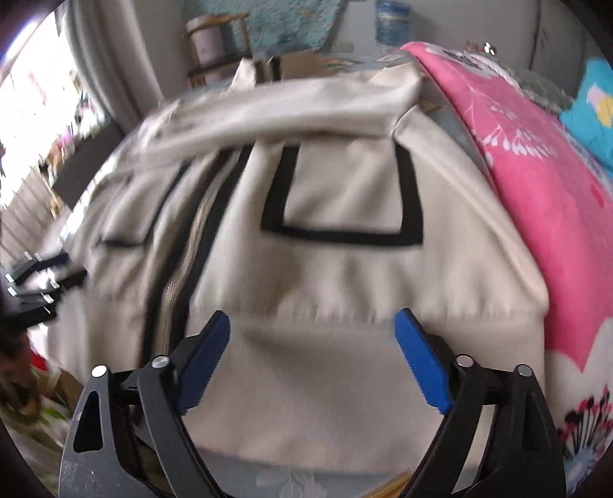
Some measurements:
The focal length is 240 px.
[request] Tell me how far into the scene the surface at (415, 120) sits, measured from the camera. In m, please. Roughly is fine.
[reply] 0.19
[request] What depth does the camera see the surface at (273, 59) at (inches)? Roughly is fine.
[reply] 11
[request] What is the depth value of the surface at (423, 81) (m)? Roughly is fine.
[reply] 0.28
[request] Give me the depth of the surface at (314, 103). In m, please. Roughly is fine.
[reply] 0.24
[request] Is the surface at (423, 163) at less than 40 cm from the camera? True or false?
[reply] true
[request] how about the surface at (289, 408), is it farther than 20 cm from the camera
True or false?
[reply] false
